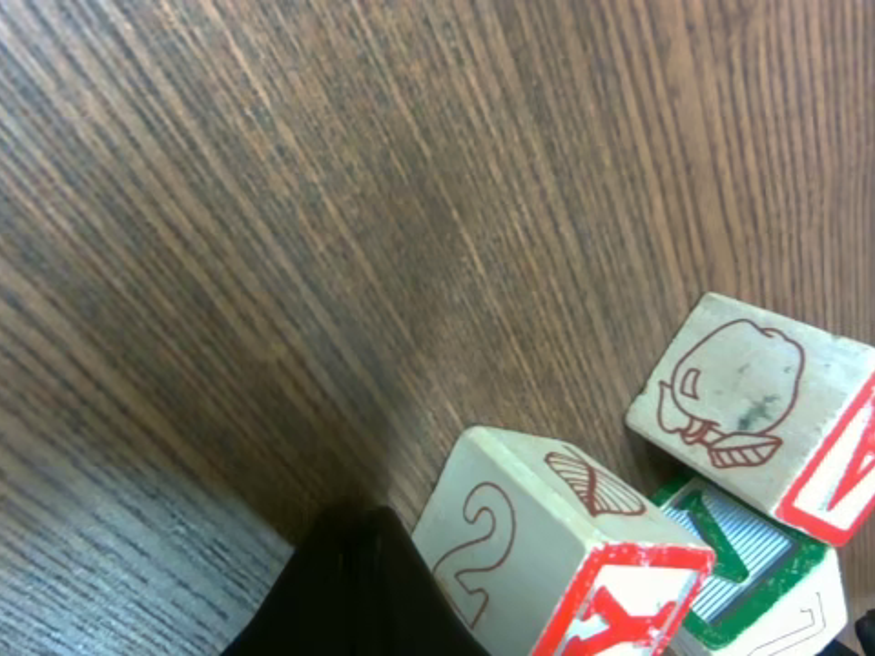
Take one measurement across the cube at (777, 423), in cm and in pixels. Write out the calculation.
Actual size ≈ 2.9 cm
Edges: (732, 494), (833, 335)
Apparent size = √((833 - 732)² + (494 - 335)²) = 188 px
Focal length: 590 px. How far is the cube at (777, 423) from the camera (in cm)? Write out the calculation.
Depth = focal length · actual size / apparent size = 590 · 2.9 / 188 = 9.1 cm
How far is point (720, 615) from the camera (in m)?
0.105
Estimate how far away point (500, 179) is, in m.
0.084
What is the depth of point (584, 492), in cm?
8.8
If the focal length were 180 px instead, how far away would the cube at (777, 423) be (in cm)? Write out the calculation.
Depth = focal length · actual size / apparent size = 180 · 2.9 / 188 = 2.8 cm
